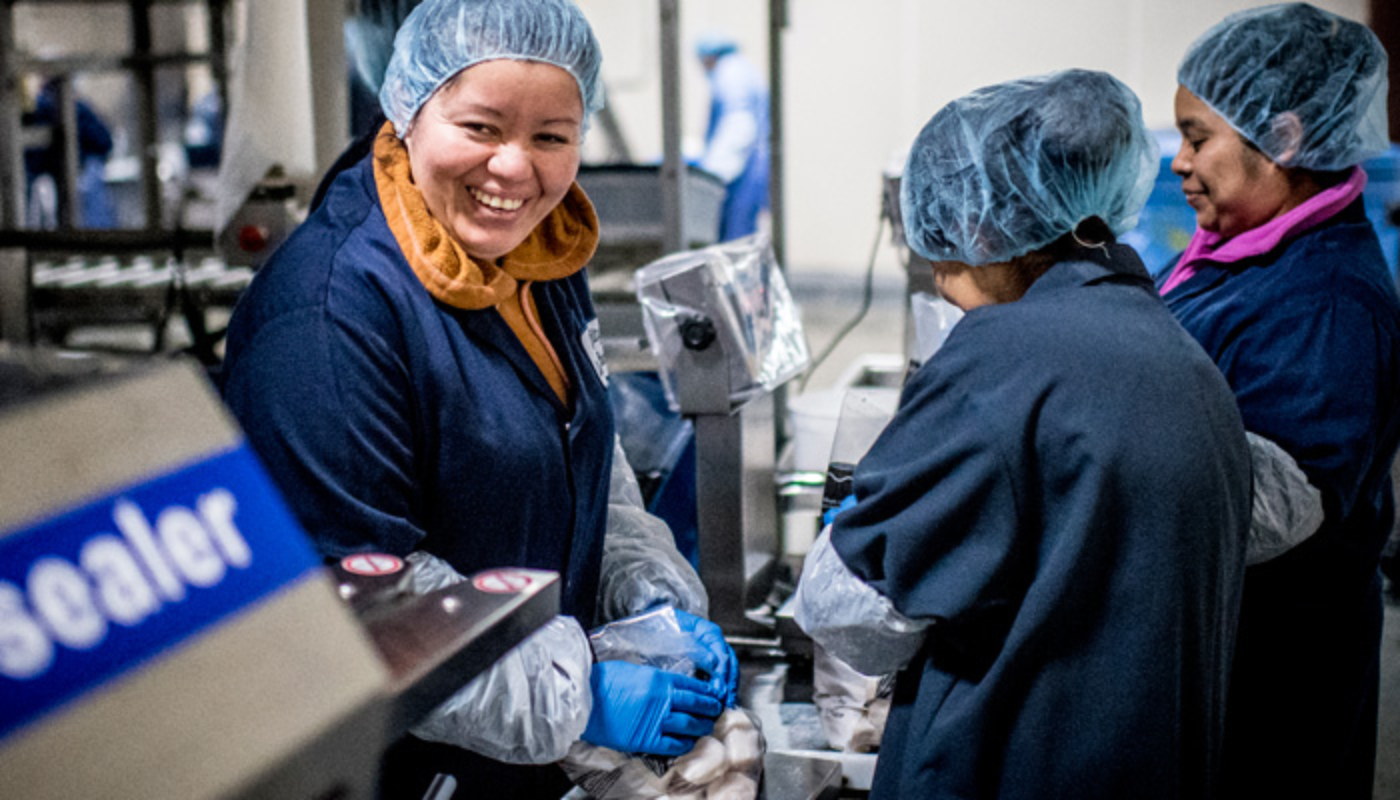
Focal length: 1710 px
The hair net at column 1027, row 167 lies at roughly 1.6 m from the camera.
